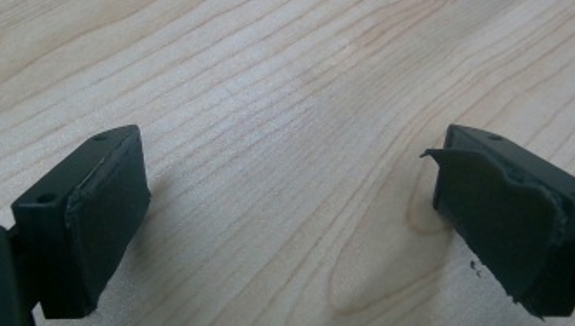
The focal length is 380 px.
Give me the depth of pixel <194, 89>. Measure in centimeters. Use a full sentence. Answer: The estimated depth of pixel <194, 89> from the camera is 11.6 cm.
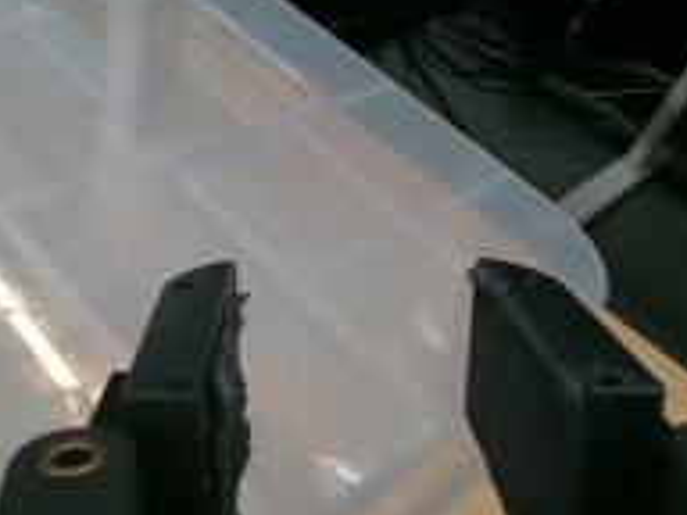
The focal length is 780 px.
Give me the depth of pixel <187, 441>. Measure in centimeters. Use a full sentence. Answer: The estimated depth of pixel <187, 441> from the camera is 7.1 cm.
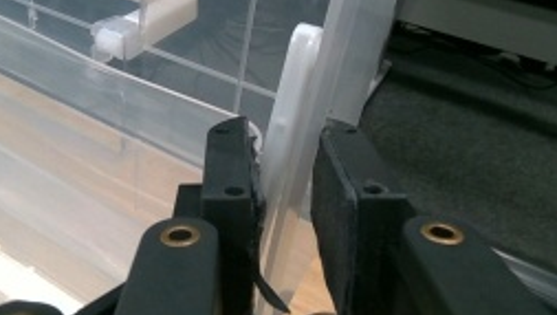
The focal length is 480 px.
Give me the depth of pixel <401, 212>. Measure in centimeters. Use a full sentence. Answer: The estimated depth of pixel <401, 212> from the camera is 8.0 cm.
